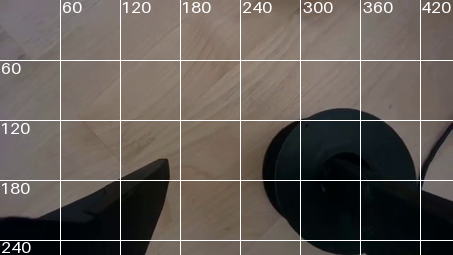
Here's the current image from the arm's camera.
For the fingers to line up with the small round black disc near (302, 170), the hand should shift 26 mm right.
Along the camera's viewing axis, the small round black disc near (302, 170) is 111 mm out.
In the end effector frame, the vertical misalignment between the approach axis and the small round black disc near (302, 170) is 1 mm down.
